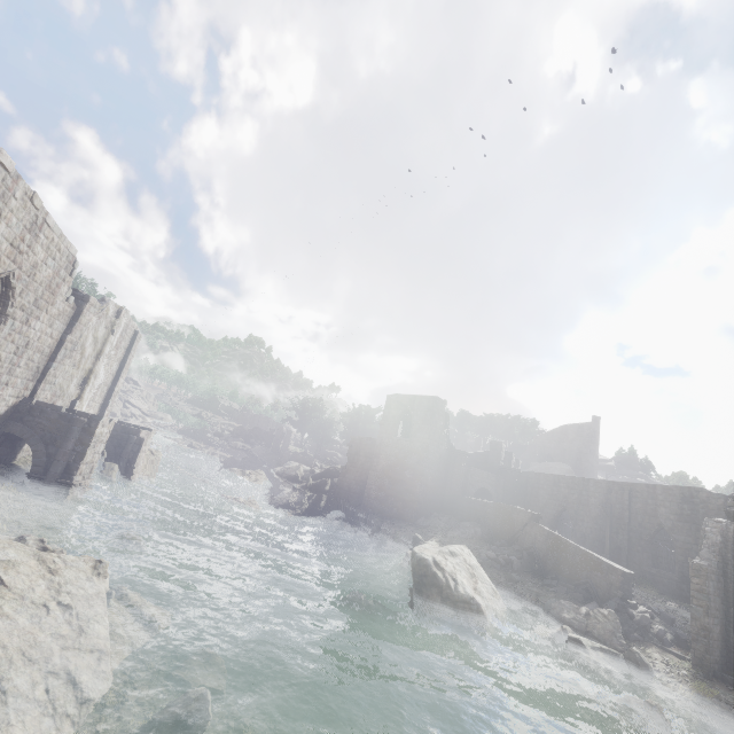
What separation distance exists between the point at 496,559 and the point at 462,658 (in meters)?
10.7

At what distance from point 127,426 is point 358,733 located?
77.8 feet

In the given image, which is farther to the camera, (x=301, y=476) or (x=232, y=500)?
(x=301, y=476)

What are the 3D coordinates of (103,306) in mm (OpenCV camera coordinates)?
(-15117, -3458, 21078)

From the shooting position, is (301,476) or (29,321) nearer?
(29,321)

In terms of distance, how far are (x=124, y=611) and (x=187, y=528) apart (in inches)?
457

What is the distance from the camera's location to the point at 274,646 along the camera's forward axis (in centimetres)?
1152

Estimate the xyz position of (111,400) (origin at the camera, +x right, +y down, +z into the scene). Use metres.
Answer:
(-18.44, 2.44, 26.52)

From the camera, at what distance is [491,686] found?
42.1 feet

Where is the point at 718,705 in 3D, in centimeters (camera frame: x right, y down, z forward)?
(1166, 1124, 1217)

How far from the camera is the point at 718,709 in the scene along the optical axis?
1202 cm

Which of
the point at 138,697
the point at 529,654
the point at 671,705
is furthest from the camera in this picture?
the point at 529,654

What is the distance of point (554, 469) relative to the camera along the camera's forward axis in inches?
2372

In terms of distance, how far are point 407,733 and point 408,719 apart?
2.06 feet

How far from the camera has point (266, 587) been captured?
1577 cm

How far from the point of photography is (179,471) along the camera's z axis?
32.8m

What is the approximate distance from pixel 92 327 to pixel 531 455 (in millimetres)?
67569

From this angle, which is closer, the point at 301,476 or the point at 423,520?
the point at 423,520

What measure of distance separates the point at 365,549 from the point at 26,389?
68.6 feet

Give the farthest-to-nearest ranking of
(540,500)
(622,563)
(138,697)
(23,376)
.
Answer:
(540,500) > (622,563) > (23,376) > (138,697)

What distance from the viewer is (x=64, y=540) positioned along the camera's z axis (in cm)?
1246

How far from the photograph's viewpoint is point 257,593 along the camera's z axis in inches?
587

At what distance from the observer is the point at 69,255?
16.3 m
